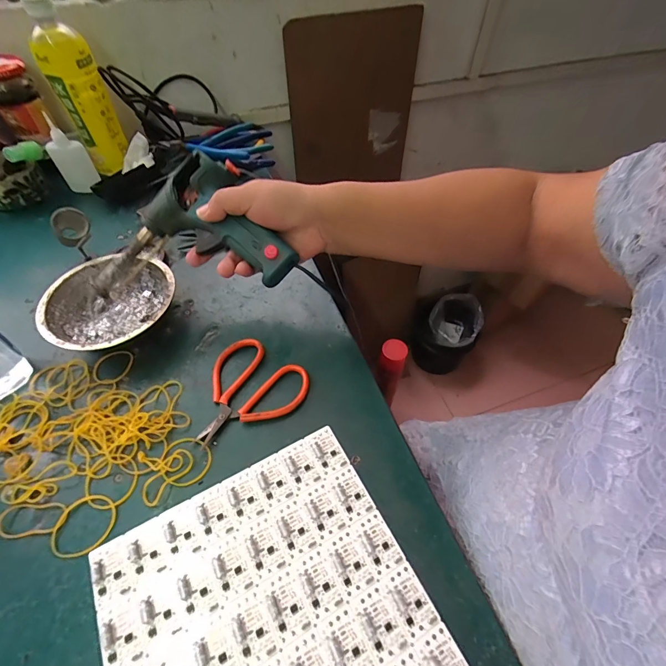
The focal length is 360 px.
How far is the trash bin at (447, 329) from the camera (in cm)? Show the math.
Edge pixels: (447, 294), (447, 373)
Actual size across the line of sight ≈ 24.7 cm
Size in pixels = 373 − 294 = 79 px
Depth = focal length × actual size ÷ size in pixels = 360 × 24.7 ÷ 79 = 112.6 cm
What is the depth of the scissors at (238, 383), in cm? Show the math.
Edge pixels: (212, 385), (310, 385)
Actual size across the line of sight ≈ 9.5 cm
Size in pixels = 310 − 212 = 98 px
Depth = focal length × actual size ÷ size in pixels = 360 × 9.5 ÷ 98 = 34.9 cm
